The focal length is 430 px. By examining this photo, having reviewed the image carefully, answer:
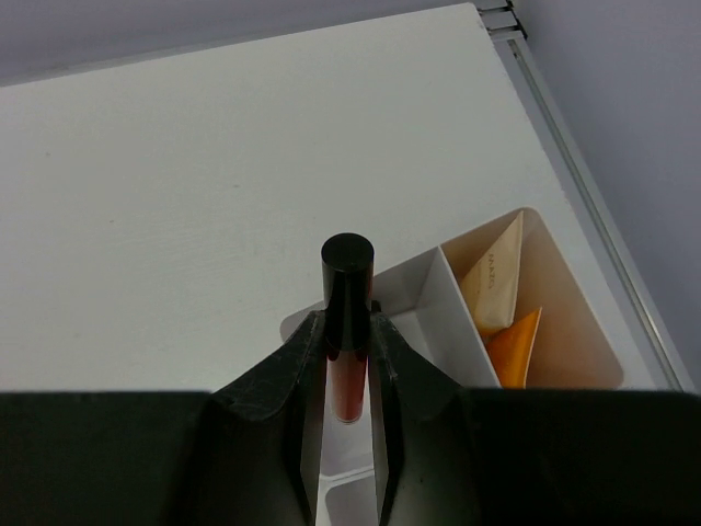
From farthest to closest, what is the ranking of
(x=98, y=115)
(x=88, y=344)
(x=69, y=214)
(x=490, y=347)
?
(x=98, y=115), (x=69, y=214), (x=88, y=344), (x=490, y=347)

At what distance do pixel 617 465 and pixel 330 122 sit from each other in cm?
39.2

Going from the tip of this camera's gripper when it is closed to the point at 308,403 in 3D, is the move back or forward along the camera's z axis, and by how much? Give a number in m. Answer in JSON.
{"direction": "back", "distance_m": 0.067}

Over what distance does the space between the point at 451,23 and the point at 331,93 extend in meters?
0.151

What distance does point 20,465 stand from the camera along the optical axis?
3.1 cm

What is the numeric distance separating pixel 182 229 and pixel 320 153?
0.134 m

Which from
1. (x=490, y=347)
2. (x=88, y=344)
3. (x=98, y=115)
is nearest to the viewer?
(x=490, y=347)

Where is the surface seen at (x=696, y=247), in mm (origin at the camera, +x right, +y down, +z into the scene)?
(265, -11, 324)

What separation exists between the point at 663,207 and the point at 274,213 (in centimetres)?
31.7

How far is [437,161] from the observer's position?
376 millimetres

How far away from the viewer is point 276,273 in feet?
1.121

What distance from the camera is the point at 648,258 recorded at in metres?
0.365

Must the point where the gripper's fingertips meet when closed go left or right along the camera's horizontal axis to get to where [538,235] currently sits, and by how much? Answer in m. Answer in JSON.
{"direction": "right", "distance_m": 0.094}

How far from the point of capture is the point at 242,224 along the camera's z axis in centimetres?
35.8

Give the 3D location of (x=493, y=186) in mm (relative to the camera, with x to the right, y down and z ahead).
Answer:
(125, -63, 366)

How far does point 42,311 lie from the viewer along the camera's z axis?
33.3 cm

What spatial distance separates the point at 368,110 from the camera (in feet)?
1.306

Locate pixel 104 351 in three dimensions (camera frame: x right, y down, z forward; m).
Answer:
(-0.182, 0.067, 0.321)

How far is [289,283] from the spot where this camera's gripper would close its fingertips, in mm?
194

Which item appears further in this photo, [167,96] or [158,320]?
[167,96]

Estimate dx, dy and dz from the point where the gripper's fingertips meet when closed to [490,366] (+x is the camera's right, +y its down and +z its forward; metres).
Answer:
(0.067, 0.029, 0.053)

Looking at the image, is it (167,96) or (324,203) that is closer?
(324,203)

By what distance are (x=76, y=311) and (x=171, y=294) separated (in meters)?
0.075

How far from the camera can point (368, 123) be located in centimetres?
39.2

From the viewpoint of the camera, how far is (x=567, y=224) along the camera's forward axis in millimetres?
352

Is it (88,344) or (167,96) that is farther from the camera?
(167,96)

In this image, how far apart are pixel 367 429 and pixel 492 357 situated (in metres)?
0.117
